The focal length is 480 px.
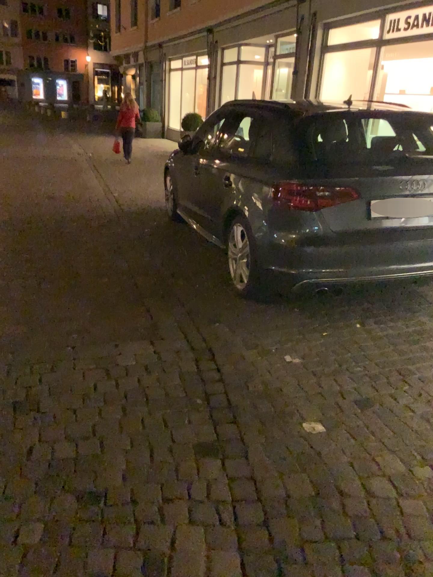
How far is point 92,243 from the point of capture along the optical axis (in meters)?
4.75

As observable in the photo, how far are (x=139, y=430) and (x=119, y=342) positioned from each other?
2.69 ft

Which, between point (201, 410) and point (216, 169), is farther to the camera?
point (216, 169)

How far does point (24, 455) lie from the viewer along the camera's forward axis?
1891mm

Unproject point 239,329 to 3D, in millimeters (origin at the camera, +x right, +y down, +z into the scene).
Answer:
(151, 302, 3082)

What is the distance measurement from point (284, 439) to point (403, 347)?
1.20m

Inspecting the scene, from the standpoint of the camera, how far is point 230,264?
3.80m

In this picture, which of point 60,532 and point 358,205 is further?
point 358,205

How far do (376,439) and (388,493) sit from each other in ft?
1.05

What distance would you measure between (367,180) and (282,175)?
0.52 metres

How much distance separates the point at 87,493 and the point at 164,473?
0.29 m

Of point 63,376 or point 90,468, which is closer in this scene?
point 90,468

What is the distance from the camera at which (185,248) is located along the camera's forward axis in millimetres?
4797

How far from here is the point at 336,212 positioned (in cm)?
293

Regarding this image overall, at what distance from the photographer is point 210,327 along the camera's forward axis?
3096 millimetres

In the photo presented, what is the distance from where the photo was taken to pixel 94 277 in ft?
12.6

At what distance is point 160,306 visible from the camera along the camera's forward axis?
3359 mm

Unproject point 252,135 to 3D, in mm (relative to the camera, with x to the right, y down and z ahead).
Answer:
(277, -1103, 3592)

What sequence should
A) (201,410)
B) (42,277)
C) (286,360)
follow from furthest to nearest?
(42,277)
(286,360)
(201,410)

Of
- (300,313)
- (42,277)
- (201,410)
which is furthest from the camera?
(42,277)

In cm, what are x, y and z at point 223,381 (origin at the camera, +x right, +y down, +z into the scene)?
(4, 52, 252)

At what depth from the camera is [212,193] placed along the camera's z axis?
13.6ft

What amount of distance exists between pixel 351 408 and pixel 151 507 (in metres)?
1.09
